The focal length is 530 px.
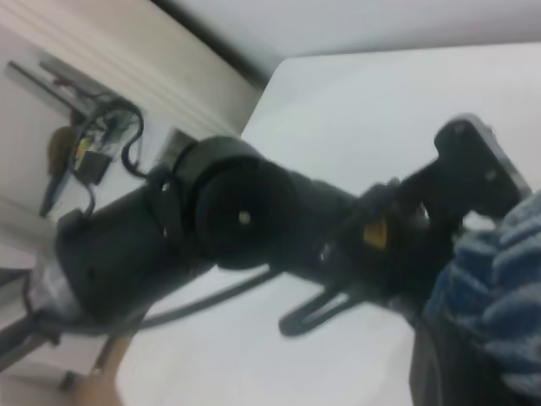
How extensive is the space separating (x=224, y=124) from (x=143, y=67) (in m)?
0.175

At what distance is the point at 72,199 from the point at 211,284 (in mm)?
1610

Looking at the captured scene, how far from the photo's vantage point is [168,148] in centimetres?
156.6

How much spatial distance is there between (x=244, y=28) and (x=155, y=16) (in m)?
0.142

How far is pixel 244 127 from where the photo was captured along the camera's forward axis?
96.7 centimetres

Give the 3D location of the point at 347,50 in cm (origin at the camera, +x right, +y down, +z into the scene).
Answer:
(10.8, -21.5, 75.0)

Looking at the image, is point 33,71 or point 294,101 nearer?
point 294,101

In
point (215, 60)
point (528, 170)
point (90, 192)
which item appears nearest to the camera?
point (528, 170)

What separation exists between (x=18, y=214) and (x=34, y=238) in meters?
0.143

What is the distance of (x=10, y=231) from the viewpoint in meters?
2.443

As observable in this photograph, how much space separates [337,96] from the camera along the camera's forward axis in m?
0.704

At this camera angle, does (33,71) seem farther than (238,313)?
Yes

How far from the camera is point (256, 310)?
0.635 meters

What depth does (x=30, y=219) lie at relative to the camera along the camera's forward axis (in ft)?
8.337

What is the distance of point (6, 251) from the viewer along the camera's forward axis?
2.344m

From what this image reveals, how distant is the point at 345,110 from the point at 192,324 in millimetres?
358

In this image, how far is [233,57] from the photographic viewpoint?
3.169ft

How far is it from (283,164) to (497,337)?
62.6cm

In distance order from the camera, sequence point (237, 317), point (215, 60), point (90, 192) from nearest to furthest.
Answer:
point (237, 317)
point (215, 60)
point (90, 192)

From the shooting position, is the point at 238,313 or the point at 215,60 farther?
the point at 215,60

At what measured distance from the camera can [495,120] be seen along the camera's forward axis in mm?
487

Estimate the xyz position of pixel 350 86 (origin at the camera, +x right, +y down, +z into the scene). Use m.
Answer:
(0.104, -0.152, 0.692)

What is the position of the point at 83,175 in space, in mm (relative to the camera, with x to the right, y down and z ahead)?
(-757, -111, 2142)
